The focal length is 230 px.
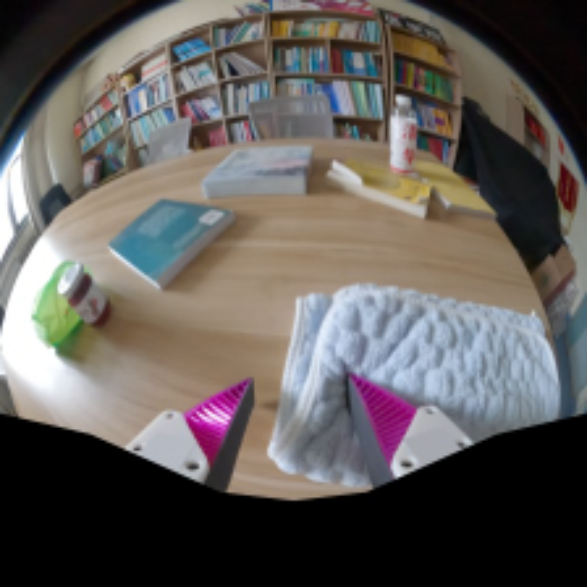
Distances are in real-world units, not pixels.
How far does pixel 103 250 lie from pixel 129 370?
34.1cm

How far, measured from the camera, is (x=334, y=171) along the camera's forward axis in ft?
1.301

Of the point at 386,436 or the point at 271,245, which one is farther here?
the point at 271,245

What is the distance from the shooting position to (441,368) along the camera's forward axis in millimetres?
152

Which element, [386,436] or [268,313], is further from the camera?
[268,313]

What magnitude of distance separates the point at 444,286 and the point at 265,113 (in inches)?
45.92

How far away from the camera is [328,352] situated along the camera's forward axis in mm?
171

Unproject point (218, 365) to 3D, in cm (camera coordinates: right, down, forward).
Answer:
(-7.4, 7.2, 21.2)

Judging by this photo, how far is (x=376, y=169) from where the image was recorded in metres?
0.429

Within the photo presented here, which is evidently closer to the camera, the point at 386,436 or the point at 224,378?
the point at 386,436

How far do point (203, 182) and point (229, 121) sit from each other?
58.45 inches

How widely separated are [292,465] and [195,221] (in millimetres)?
363

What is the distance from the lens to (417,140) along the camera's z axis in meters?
1.271

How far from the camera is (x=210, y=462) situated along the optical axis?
6.4cm

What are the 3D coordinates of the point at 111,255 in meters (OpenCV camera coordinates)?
(-0.373, -0.077, 0.350)

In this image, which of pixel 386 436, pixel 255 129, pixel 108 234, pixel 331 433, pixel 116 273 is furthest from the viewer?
pixel 255 129

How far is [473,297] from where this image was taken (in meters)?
0.238

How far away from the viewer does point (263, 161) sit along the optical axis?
1.429ft

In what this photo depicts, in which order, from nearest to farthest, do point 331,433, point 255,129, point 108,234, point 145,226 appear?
point 331,433 < point 145,226 < point 108,234 < point 255,129

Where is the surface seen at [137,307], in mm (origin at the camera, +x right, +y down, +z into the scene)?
(-215, 20, 262)

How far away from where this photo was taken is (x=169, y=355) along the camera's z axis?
0.219 meters

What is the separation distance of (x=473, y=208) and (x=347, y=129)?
1.416 m

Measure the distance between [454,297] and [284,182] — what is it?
33.8 centimetres
